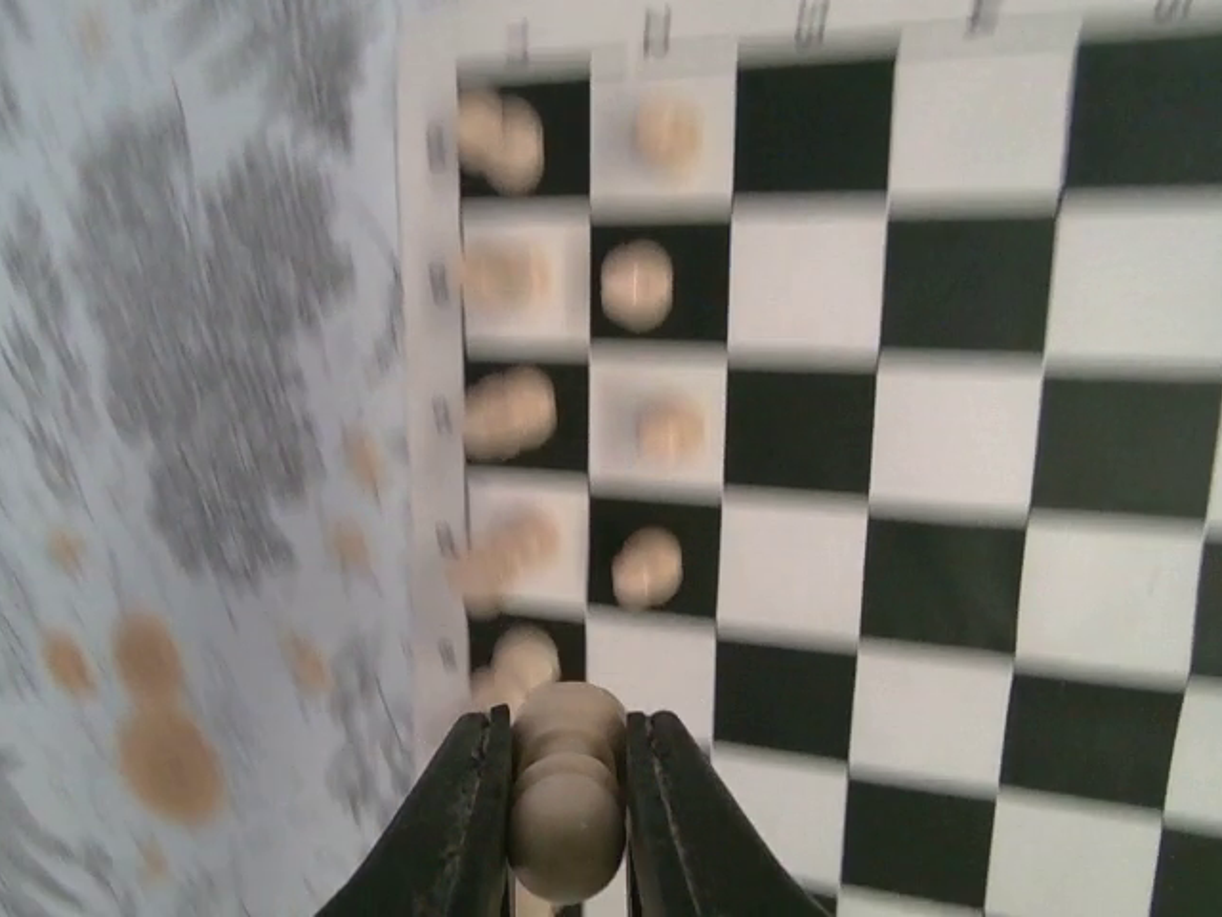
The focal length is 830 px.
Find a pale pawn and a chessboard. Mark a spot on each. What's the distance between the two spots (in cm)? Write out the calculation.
Pale pawn: at (646, 572), depth ≈ 23.1 cm
Chessboard: at (995, 644), depth ≈ 20.8 cm
Gap across the image ≈ 8.7 cm
Depth gap = 23.1 - 20.8 = 2.3 cm
Total distance = √(gap across the image² + depth gap²) = √(8.7² + 2.3²) = 9.0 cm
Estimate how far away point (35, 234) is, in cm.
27.7
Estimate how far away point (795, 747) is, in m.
0.228
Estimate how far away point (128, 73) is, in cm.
25.6
